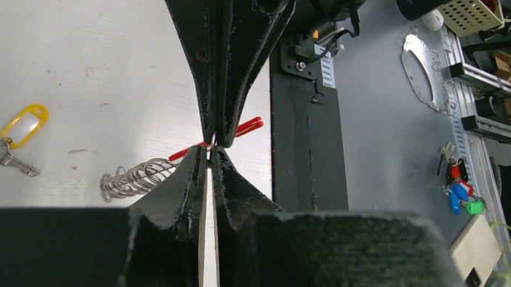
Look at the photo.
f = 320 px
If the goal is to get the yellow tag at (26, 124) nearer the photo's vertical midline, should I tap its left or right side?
left
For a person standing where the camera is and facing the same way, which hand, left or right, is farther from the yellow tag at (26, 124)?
right
